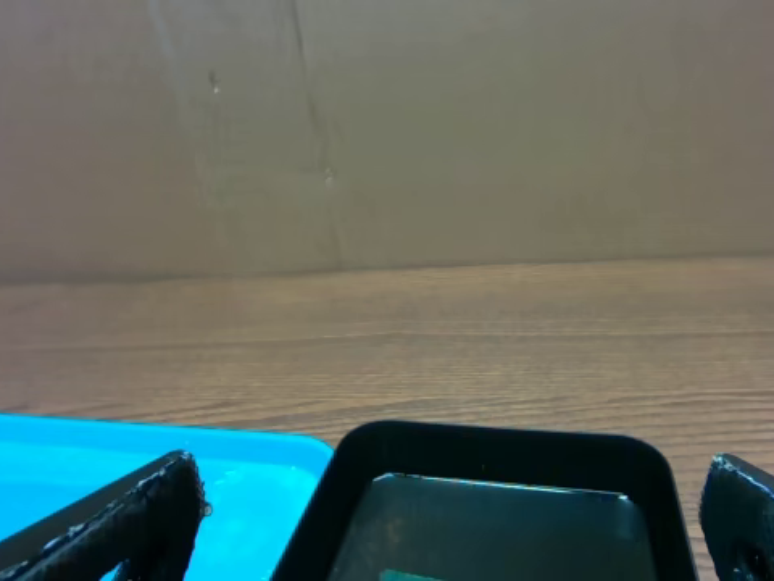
### my fingertips and the blue tray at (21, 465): how far apart? [inches] No need to be exact.
16 in

